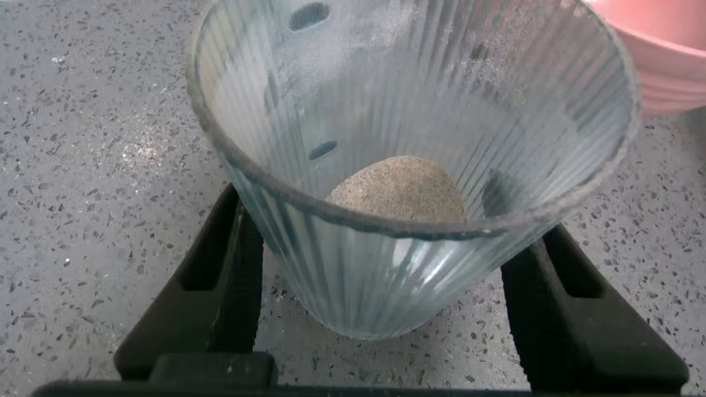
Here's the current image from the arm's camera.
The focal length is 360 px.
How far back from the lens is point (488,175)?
Depth: 12.2 centimeters.
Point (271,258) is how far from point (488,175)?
About 9.7 centimeters, straight-line.
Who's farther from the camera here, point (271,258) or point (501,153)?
My answer is point (271,258).
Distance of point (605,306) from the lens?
Roughly 7.4 centimeters from the viewpoint.
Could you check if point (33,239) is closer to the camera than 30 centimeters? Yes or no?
Yes.
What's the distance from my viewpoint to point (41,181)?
17.2 centimeters or so.
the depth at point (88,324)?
It's 14.4 centimeters away.
